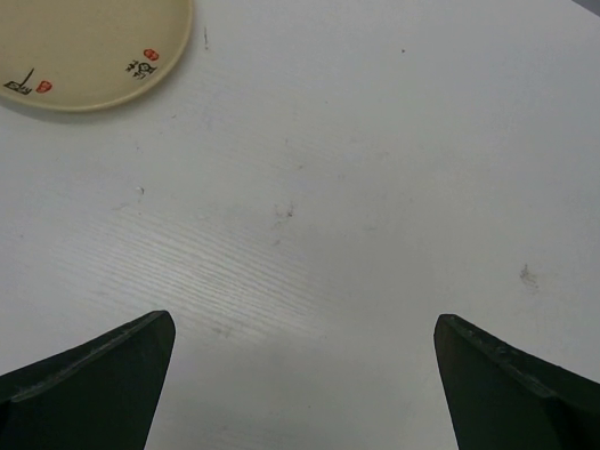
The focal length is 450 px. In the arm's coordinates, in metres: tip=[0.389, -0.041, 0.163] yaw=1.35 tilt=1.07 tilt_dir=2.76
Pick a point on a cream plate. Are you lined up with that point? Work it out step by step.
Cream plate: at (47, 48)
Going straight down, the gripper lands at: (248, 332)
Error right in the image ≈ -0.132 m
Error up in the image ≈ 0.172 m
Image right, in the arm's axes = (cos(yaw), sin(yaw)) = (cos(1.35), sin(1.35)) = (0.219, 0.976)
Image up, in the arm's axes = (-sin(yaw), cos(yaw)) = (-0.976, 0.219)
Move = error right · image right + error up · image up = -0.132 · (0.219, 0.976) + 0.172 · (-0.976, 0.219) = (-0.197, -0.091) m
Goal = tip + move = (0.389, -0.041) + (-0.197, -0.091) = (0.192, -0.132) m
Length of the move = √((-0.197)² + (-0.091)²) = 0.217 m
Lined up (within 0.02 m)? 0.217 ≥ 0.02, so no
